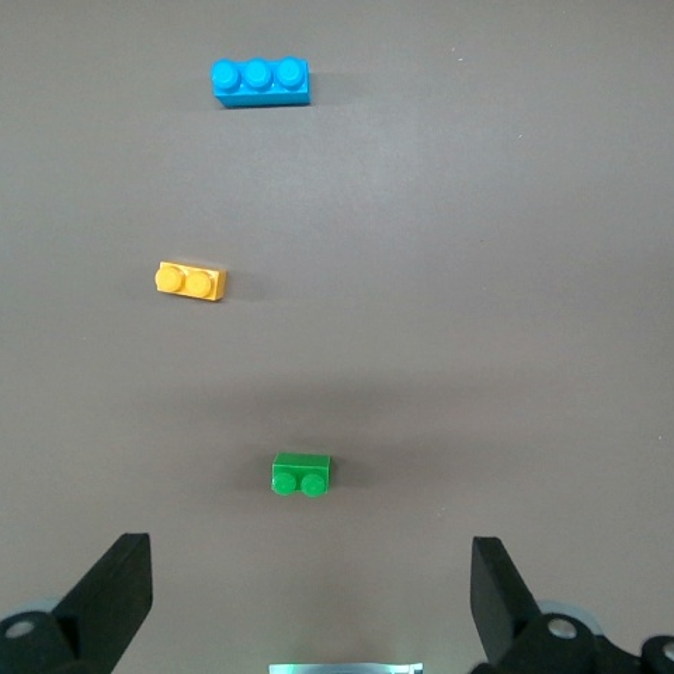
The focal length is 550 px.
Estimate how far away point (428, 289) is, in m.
0.608
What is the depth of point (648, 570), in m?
0.664
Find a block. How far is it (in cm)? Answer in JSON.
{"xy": [257, 83], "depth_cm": 52.9}
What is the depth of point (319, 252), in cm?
60.2
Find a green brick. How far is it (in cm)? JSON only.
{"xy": [305, 473], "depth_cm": 59.8}
